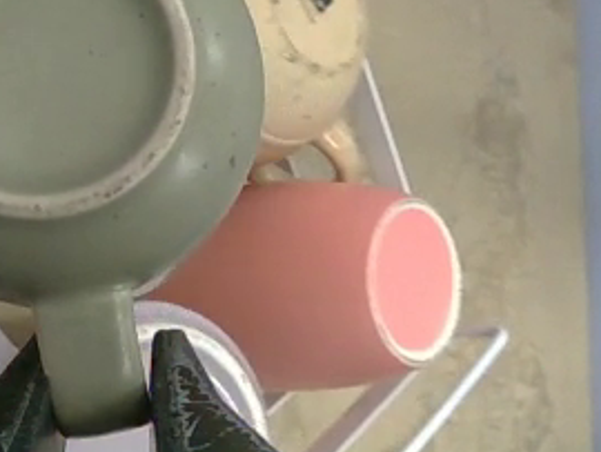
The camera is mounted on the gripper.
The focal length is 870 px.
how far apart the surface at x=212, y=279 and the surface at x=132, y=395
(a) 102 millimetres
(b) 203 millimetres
(b)
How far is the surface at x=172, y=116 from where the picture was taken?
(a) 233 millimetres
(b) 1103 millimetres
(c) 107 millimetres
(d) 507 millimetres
(c)
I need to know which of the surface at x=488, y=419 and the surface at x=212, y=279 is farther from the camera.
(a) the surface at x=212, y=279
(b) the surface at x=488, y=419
(b)
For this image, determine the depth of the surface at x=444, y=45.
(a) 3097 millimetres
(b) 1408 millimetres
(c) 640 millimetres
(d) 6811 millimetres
(c)
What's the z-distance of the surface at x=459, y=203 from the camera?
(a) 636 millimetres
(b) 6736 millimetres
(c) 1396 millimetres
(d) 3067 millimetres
(a)
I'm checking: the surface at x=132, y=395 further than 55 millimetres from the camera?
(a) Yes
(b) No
(a)
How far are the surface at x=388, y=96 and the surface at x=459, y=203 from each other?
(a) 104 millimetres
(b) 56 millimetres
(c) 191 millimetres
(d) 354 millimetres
(a)
